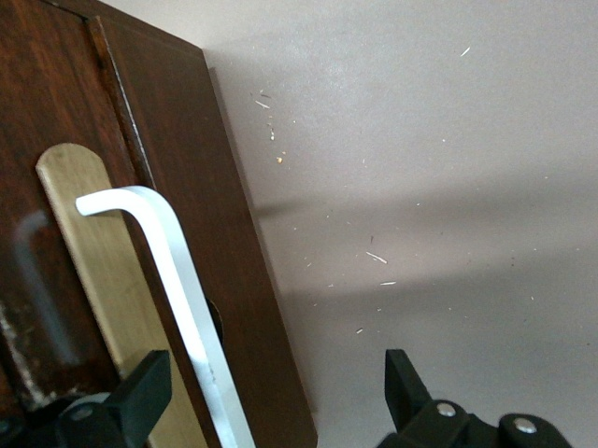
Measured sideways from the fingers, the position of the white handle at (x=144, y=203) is 2 in left.
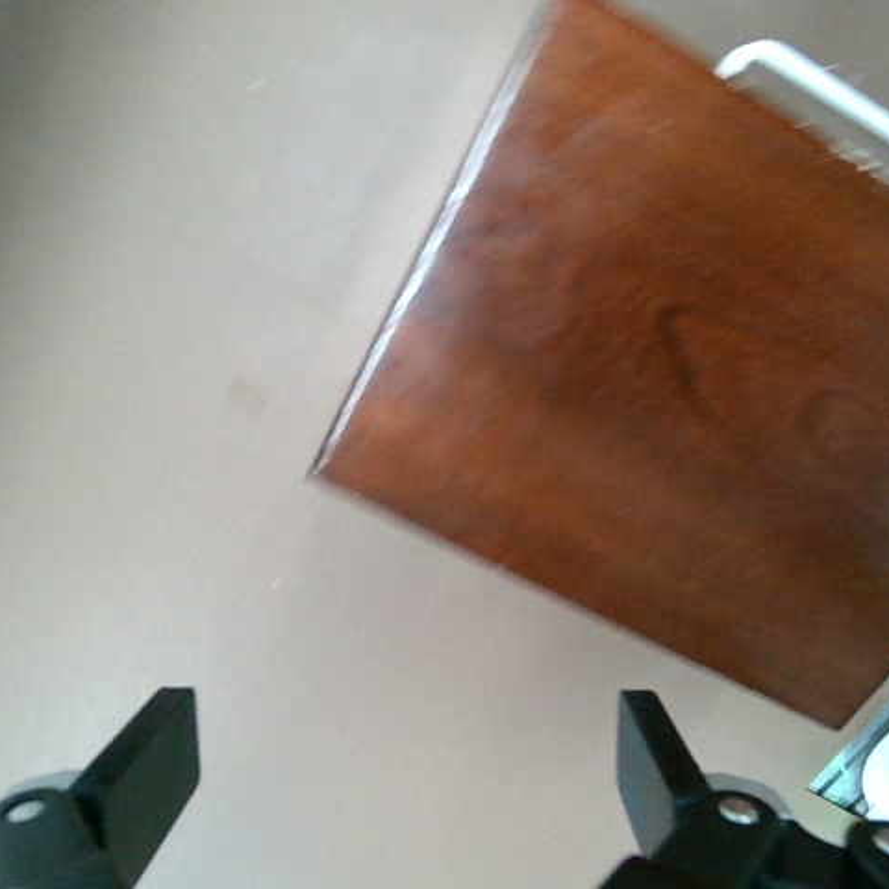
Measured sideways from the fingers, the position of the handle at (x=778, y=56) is 7 in right.
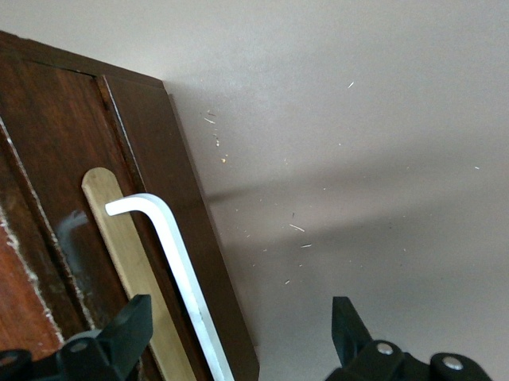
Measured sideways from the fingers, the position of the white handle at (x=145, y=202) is 2 in left.
